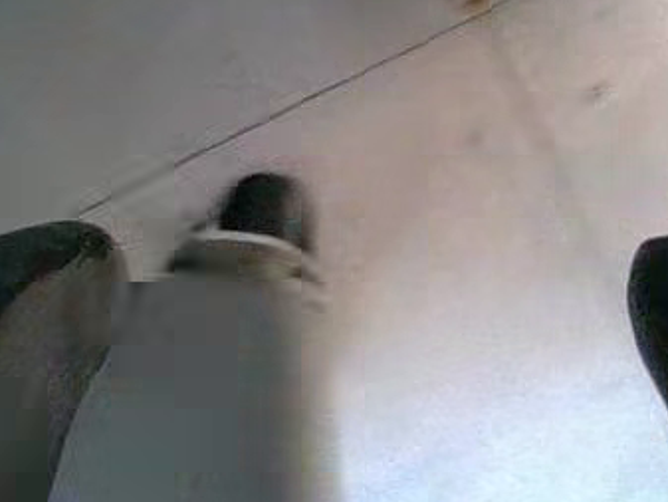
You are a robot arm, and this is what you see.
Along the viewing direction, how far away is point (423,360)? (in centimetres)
About 62.5 cm
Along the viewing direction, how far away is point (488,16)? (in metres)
About 0.597 m
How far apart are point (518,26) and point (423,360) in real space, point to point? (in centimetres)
About 26.5 cm
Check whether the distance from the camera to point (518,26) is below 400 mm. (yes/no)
No
